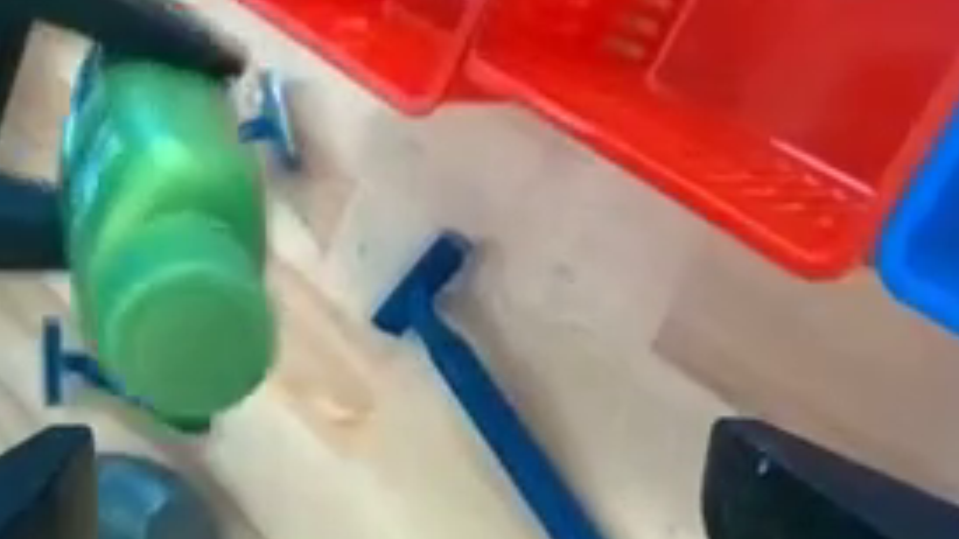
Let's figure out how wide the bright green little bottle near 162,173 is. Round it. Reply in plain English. I'd put it at 3 cm.
